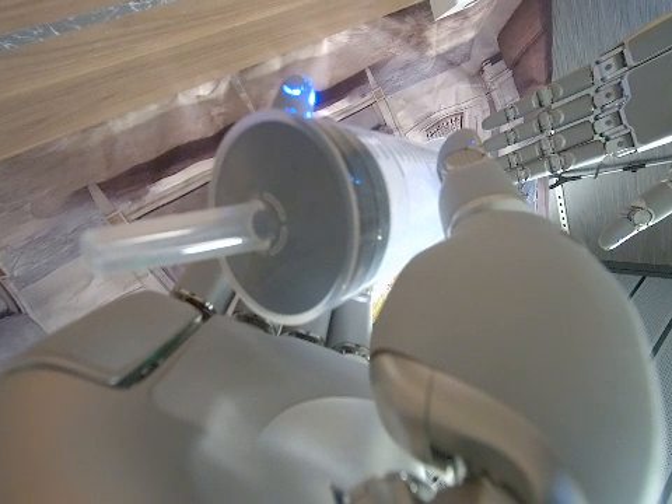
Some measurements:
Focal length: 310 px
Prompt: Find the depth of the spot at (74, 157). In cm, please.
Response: Roughly 47.3 cm from the viewpoint.

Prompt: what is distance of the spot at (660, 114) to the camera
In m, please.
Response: Its depth is about 0.271 m.

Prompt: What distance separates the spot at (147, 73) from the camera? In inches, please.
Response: Approximately 16.4 in.

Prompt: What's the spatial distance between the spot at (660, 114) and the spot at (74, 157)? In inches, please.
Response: Around 27.7 in, point to point.

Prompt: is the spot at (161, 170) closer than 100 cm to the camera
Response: Yep.

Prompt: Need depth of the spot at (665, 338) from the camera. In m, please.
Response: Its depth is about 1.493 m.

